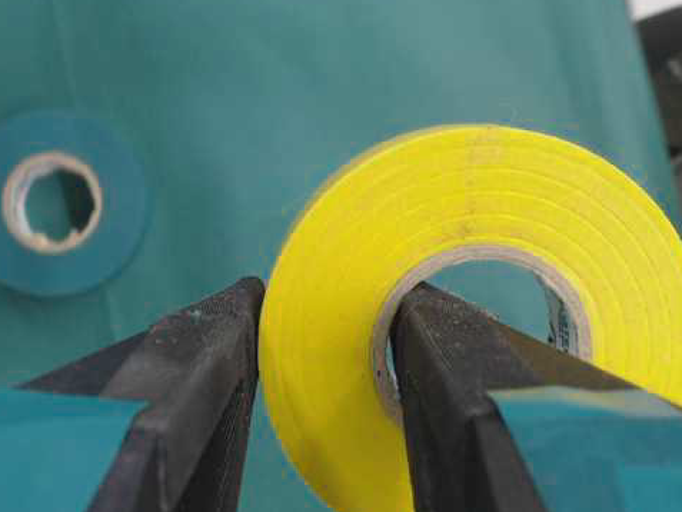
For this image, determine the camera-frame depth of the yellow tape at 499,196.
About 14.3 cm

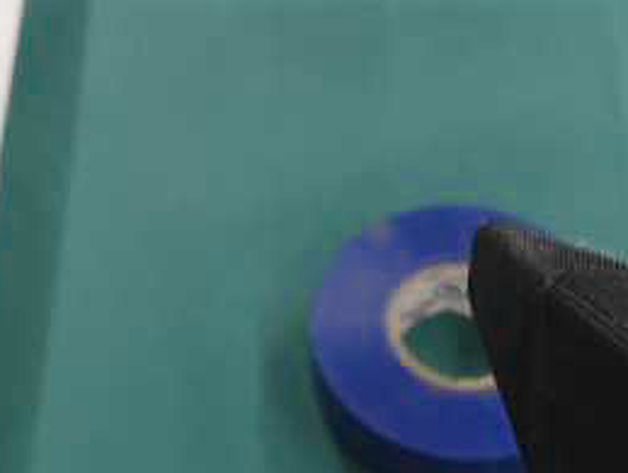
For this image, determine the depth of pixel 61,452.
About 38.8 cm

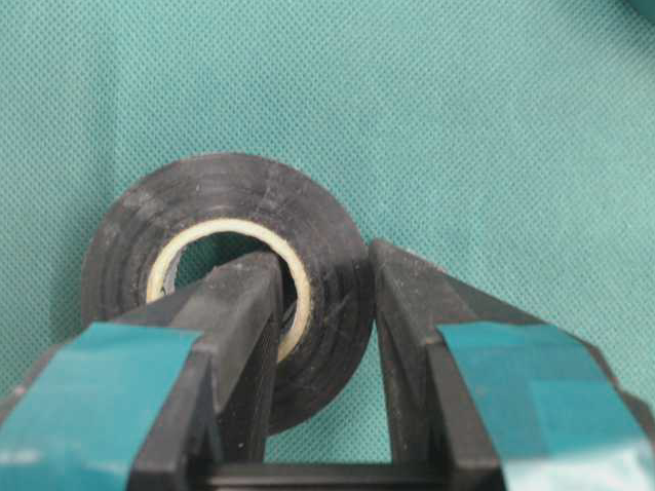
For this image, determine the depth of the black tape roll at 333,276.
About 12.3 cm

